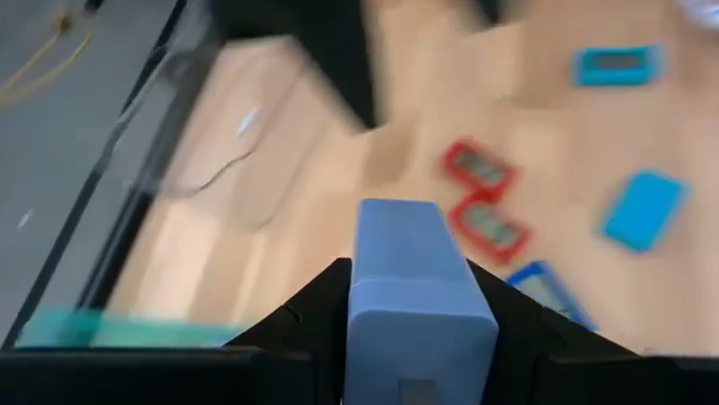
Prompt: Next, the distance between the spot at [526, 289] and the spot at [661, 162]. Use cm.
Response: 16.6 cm

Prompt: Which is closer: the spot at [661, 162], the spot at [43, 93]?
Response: the spot at [661, 162]

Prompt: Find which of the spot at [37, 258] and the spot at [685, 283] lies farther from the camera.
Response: the spot at [37, 258]

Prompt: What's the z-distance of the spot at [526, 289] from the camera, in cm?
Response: 30.4 cm

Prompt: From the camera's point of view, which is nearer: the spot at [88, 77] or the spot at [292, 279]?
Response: the spot at [292, 279]

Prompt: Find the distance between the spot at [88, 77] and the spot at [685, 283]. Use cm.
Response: 259.9 cm

